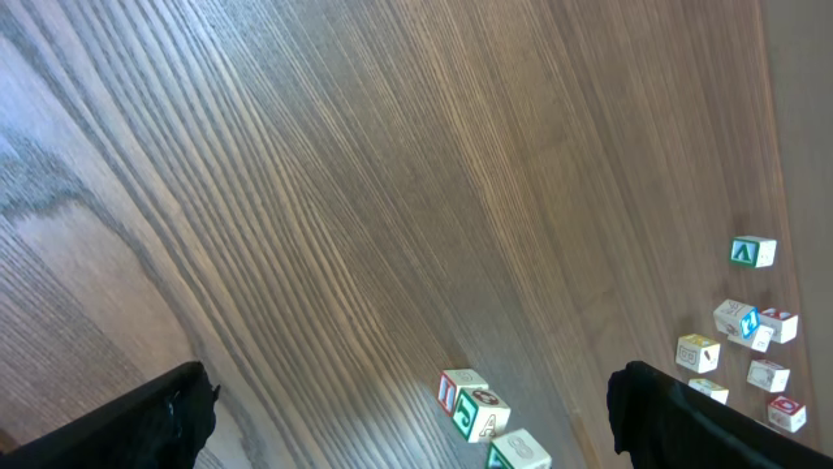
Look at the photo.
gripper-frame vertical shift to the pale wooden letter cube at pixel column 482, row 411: down: 0.181m
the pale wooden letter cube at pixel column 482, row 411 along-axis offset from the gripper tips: 0.152m
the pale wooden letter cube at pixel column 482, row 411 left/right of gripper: right
